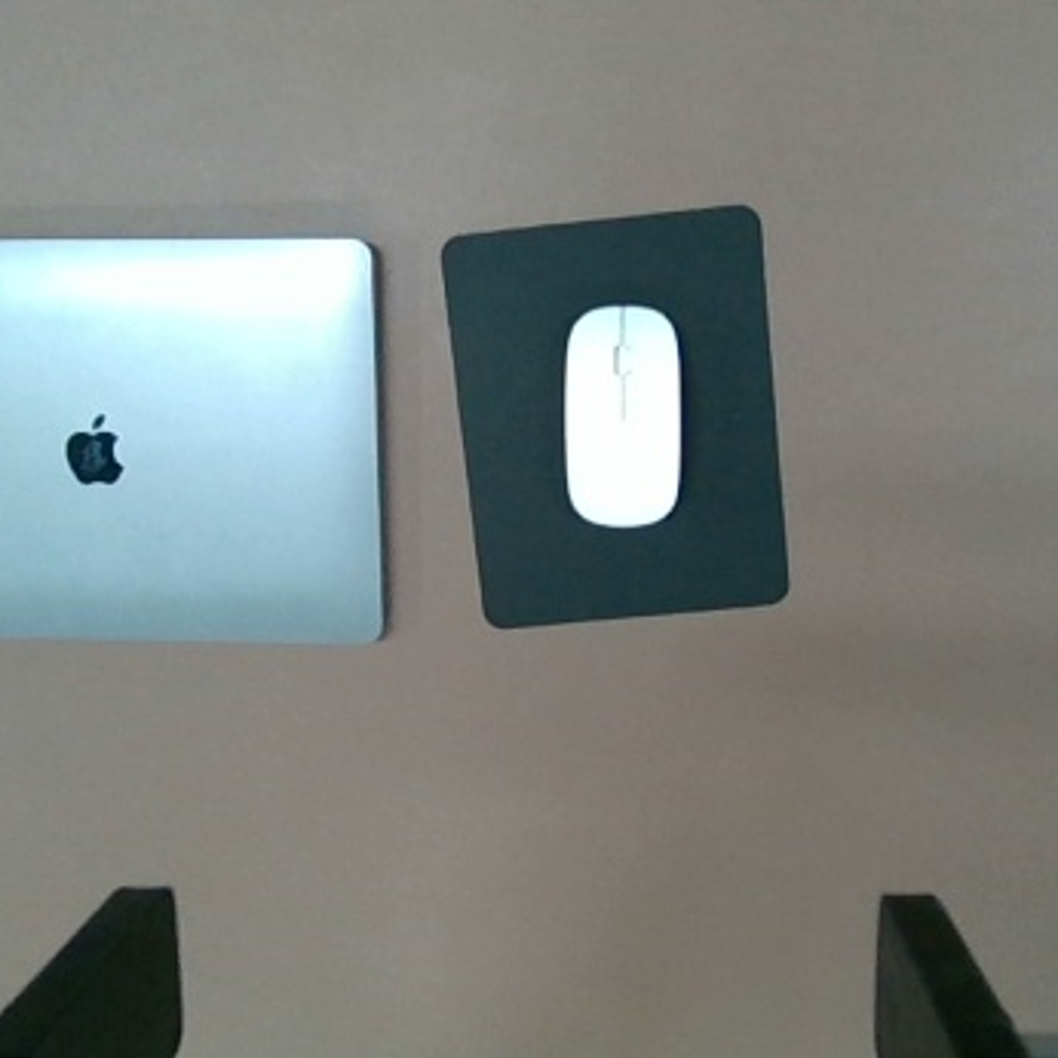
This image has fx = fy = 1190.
Measured end to end, the white mouse is approximately 11.3 cm.
The white mouse has a width of 5.8 cm.
The z-distance from the camera to the apple logo is 62.1 cm.
Going straight from the apple logo at (90,449) to the white mouse at (624,354) covers 28.4 cm.
